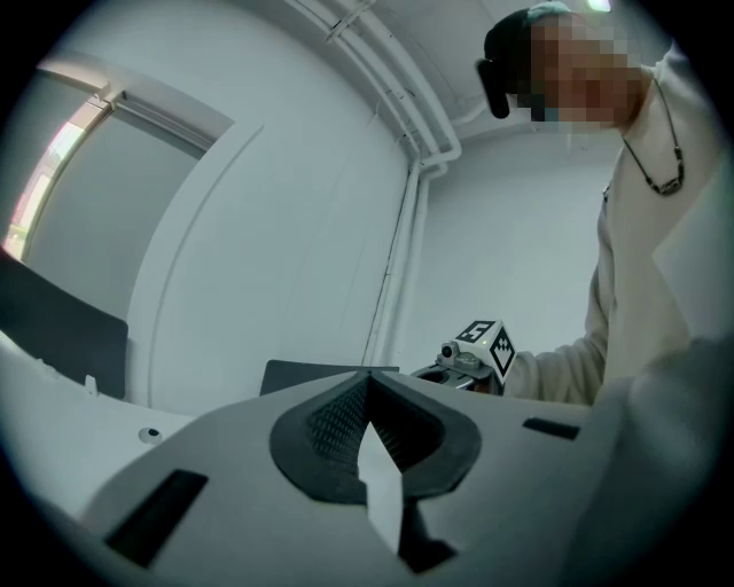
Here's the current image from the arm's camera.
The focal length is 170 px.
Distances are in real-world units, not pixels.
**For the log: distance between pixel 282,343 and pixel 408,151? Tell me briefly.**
Just about 1851 mm.

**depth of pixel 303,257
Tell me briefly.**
About 706 mm from the camera.

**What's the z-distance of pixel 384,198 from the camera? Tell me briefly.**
Roughly 1123 mm.

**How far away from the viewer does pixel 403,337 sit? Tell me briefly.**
1105 mm from the camera.

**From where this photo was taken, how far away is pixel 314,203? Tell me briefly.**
The camera is 734 mm from pixel 314,203.

